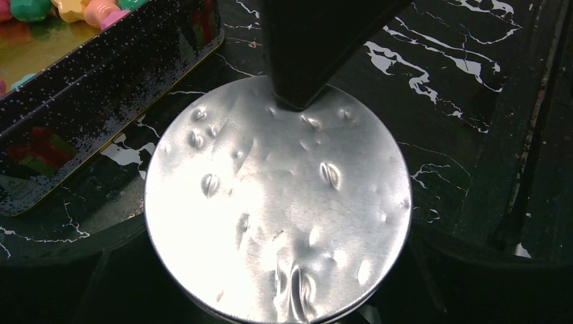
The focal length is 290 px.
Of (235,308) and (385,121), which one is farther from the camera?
(385,121)

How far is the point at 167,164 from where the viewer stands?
0.295 feet

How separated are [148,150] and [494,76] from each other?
0.232 metres

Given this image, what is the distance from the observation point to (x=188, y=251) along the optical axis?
0.241 ft

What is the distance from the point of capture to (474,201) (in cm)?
16.0

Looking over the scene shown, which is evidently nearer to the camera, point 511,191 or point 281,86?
point 281,86

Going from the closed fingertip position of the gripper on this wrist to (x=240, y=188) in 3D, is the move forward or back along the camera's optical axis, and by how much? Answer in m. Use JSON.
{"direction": "back", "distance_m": 0.063}

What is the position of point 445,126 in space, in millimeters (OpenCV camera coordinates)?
(102, -24, 180)

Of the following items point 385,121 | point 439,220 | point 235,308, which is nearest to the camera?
point 235,308

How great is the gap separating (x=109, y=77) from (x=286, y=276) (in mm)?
131

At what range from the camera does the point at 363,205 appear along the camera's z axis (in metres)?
0.084

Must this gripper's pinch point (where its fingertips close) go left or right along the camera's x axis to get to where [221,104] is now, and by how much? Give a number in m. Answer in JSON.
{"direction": "left", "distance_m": 0.018}

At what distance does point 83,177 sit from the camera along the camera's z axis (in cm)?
15.7

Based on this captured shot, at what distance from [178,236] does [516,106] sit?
22.2 centimetres

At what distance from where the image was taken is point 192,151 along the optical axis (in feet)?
0.303

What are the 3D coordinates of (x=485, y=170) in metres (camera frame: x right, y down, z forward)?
(0.119, 0.003, 0.169)

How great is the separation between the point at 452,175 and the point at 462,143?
25 mm

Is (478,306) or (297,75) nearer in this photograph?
(478,306)

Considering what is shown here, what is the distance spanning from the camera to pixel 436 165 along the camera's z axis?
0.167m

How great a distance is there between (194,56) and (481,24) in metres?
0.218

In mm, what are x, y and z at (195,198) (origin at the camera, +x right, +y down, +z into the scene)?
(-25, 10, 85)

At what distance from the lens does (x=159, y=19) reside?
14.8 cm

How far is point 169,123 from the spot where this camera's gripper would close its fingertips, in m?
0.081

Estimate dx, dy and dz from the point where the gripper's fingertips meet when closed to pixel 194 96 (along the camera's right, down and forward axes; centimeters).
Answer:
(-5.2, -6.1, 3.4)

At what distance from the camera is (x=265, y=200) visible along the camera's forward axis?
8.5cm

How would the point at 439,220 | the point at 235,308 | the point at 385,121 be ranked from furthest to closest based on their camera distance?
1. the point at 385,121
2. the point at 439,220
3. the point at 235,308

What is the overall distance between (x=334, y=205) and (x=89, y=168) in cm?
14.3
